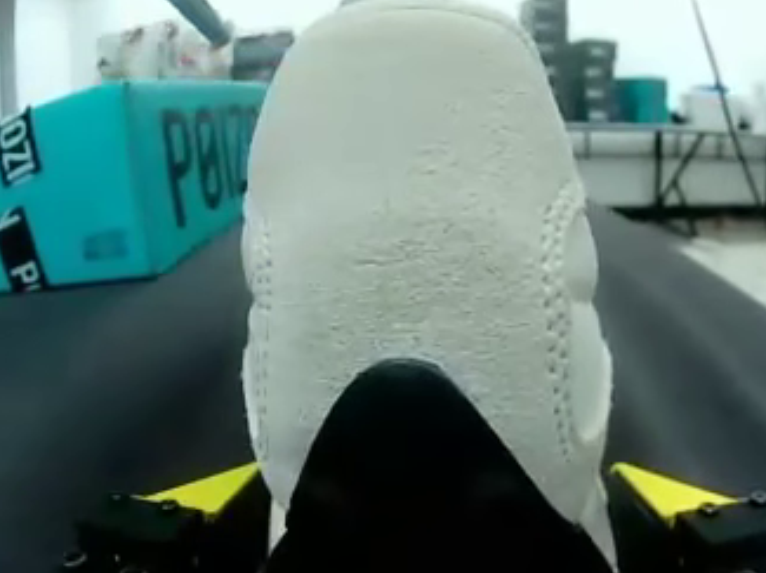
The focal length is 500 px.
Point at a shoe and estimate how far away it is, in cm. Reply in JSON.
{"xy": [423, 225], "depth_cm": 8.0}
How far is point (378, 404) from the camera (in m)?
0.072
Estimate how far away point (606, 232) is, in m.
0.399
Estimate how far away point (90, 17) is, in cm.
256.1
